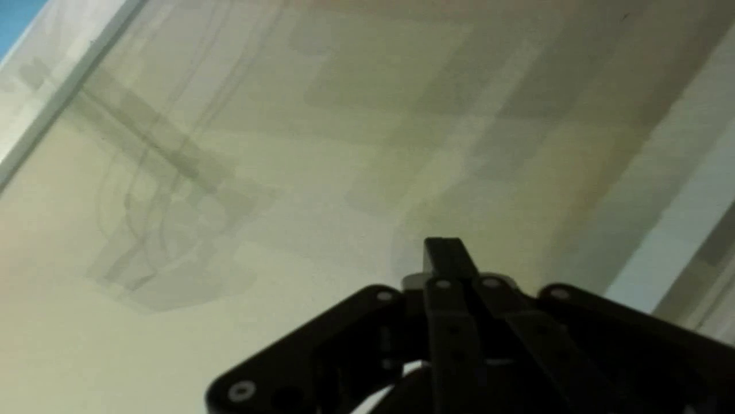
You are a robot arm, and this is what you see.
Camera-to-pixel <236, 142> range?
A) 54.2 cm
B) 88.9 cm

A

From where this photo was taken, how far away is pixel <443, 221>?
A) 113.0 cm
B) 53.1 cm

B

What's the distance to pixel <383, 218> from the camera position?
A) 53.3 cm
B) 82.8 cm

A

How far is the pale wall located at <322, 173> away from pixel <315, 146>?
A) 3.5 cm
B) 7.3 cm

A

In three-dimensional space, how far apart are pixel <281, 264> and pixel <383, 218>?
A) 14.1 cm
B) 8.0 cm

A

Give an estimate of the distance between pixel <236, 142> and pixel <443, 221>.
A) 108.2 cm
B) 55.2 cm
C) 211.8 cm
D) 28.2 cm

D

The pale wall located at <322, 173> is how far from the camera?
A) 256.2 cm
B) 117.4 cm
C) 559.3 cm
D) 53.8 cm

D

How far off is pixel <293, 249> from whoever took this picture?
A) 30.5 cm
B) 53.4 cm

B

